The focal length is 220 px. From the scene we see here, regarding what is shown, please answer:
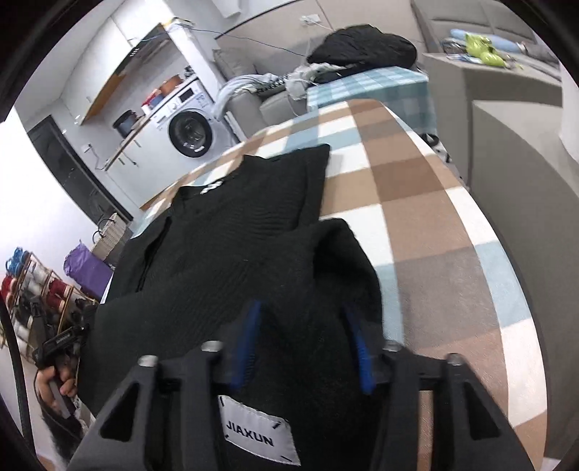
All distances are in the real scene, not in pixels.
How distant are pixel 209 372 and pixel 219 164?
1.681 feet

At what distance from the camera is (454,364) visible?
0.061 m

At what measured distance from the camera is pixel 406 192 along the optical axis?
187 mm

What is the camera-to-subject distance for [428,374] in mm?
63

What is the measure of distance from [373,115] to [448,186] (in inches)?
9.15

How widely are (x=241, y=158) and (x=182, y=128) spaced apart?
6.066ft

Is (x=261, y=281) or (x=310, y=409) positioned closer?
(x=310, y=409)

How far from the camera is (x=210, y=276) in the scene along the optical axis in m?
0.185

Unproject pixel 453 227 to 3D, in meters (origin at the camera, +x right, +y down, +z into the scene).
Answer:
(0.122, -0.018, 0.145)

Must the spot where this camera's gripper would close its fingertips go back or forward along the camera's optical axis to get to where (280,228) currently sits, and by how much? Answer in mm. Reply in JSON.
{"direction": "forward", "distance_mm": 86}

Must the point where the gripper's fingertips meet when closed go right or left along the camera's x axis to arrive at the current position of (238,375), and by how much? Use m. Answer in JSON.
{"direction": "left", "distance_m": 0.022}

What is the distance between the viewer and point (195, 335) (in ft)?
0.517

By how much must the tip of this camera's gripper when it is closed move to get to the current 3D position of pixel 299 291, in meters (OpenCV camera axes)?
(-0.001, -0.011, 0.004)

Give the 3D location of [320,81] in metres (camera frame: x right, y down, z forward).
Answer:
(0.134, -1.067, 1.099)

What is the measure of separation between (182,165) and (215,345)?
242.9 cm

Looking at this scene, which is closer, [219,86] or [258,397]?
[258,397]

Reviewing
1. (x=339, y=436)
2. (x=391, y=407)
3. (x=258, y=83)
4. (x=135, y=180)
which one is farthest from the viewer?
(x=135, y=180)

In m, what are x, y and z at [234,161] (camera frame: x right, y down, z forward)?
(-0.142, -0.193, 0.444)

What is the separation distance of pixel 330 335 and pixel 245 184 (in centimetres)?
26.0

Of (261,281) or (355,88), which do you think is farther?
(355,88)

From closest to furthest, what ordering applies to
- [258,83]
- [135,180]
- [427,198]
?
[427,198]
[258,83]
[135,180]

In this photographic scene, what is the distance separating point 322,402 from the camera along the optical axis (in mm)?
101

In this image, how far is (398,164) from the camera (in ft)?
0.710

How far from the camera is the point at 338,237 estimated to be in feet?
0.494

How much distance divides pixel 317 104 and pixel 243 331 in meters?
0.994

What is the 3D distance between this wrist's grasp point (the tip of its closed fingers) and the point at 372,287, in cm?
4.8

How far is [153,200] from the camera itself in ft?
7.785
